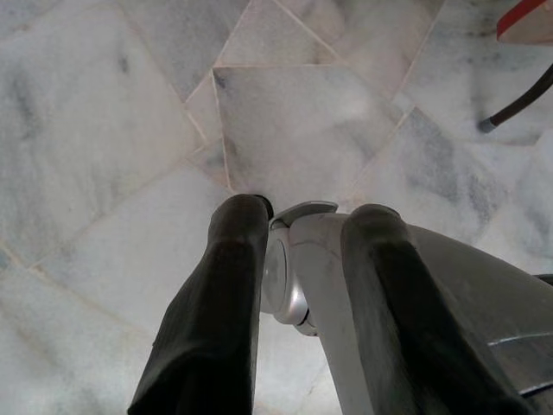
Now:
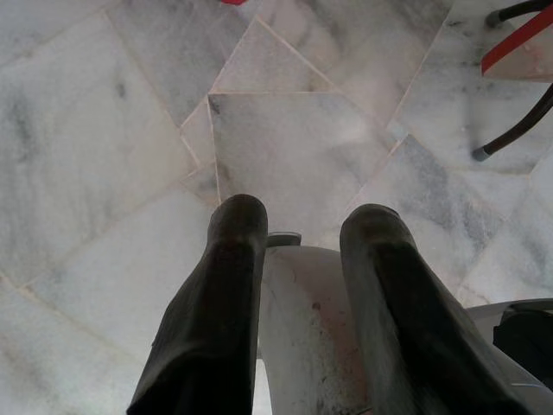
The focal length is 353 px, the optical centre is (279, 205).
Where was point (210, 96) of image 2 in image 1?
[215, 69]
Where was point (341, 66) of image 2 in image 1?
[347, 37]
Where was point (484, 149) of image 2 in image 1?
[490, 120]
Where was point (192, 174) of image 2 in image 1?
[199, 150]
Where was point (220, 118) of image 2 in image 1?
[226, 92]
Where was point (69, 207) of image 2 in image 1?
[75, 186]
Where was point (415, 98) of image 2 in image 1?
[421, 70]
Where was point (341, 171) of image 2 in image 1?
[348, 145]
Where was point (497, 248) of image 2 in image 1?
[501, 220]
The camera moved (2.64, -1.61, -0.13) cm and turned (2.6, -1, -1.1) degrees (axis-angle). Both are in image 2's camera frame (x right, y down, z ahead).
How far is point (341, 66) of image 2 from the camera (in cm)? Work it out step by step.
Match in image 1: (347, 37)
Lens distortion: small
With the camera's turn undone = (347, 37) rotated by (-2.6, 1, 1.1) degrees = (355, 57)
Shift in x = 355 - 341 = 14 px
Pixels from centre = 355 - 279 = 76 px
Depth = (focal length × move right - pixels from centre × move ahead) / shift = (353 × 2.64 - 76 × (-0.13)) / 14 = (931.92 - (-9.88)) / 14 = 941.8 / 14 = 67.3 cm
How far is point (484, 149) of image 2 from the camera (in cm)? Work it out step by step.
Match in image 1: (490, 120)
Lens distortion: small
With the camera's turn undone = (490, 120) rotated by (-2.6, 1, 1.1) degrees = (498, 140)
Shift in x = 498 - 484 = 14 px
Pixels from centre = 498 - 279 = 219 px
Depth = (focal length × move right - pixels from centre × move ahead) / shift = (353 × 2.64 - 219 × (-0.13)) / 14 = (931.92 - (-28.47)) / 14 = 960.39 / 14 = 68.6 cm
